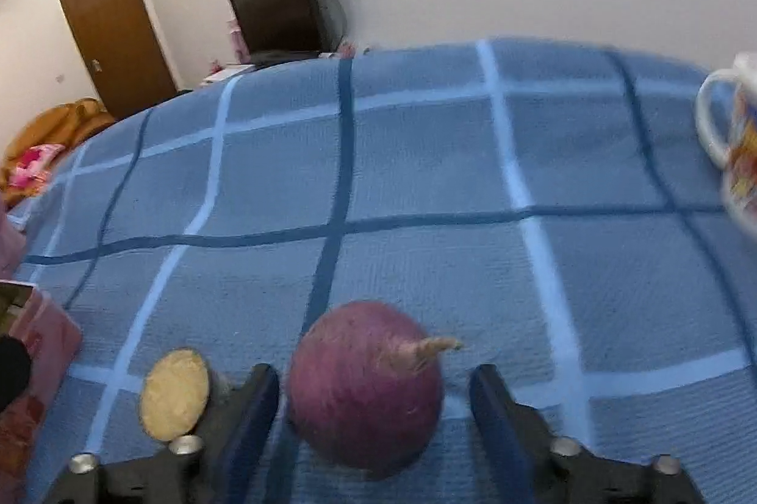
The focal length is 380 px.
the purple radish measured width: 0.045 m
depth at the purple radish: 0.092 m
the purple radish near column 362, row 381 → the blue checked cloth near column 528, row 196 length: 0.155 m
